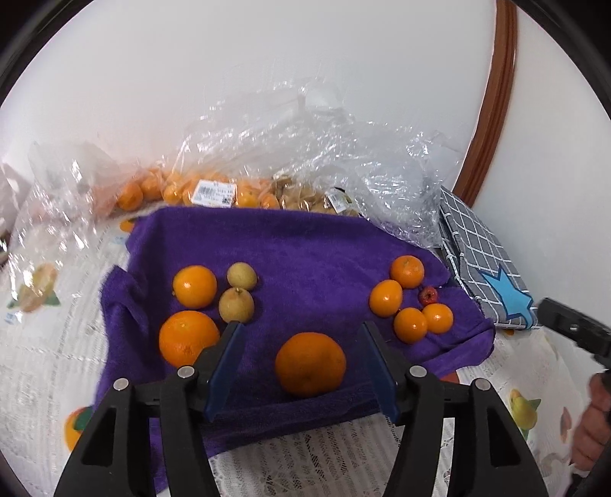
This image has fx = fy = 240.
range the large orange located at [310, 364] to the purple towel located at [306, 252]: 15.9 centimetres.
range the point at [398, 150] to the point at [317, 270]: 19.2 centimetres.
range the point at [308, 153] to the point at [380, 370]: 32.6 centimetres.
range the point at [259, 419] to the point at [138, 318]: 10.0 centimetres.
